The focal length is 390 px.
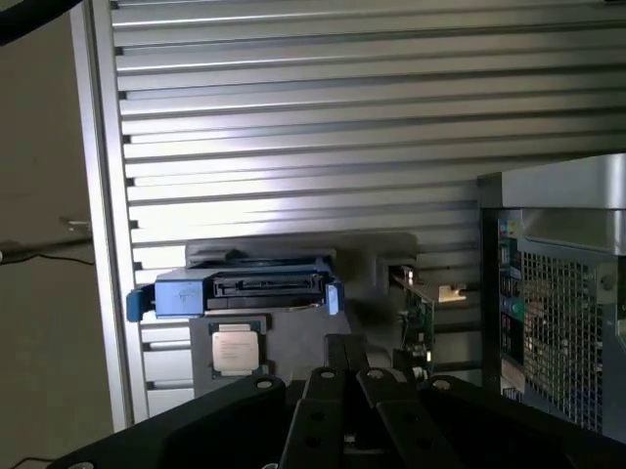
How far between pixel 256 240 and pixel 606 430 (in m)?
0.29

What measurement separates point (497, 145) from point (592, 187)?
164 mm

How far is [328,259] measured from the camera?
0.32 metres

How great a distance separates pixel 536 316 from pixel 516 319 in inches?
1.21

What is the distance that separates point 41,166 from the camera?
1.24 m

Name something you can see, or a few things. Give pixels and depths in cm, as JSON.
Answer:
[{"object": "disk", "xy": [236, 289], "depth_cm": 21.2}]

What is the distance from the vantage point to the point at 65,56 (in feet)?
3.98

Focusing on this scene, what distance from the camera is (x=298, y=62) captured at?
0.35 metres

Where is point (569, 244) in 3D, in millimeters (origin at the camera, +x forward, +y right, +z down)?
(251, 169, 4)

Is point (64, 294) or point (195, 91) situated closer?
point (195, 91)

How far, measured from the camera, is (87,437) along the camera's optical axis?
1.27 m

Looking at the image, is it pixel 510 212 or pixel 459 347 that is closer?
pixel 510 212

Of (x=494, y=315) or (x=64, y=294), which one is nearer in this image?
(x=494, y=315)

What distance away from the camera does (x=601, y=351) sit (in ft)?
0.76

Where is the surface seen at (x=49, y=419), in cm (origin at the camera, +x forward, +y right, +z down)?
(127.2, -88.1, 60.6)

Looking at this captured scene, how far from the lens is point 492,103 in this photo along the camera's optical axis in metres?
0.36

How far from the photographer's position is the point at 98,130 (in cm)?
36.0

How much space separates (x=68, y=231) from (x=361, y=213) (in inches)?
48.22
